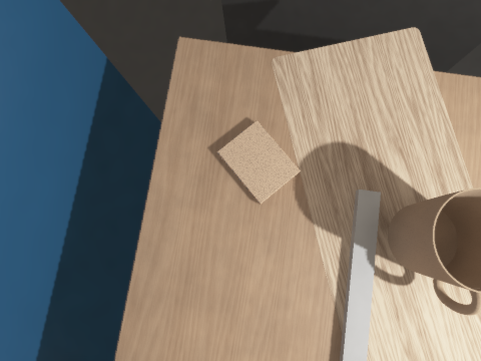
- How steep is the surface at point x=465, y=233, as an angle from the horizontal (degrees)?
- 87°
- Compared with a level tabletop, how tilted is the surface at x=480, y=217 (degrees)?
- 88°
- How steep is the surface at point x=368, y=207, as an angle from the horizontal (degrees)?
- 0°
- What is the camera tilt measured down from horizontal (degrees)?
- 81°
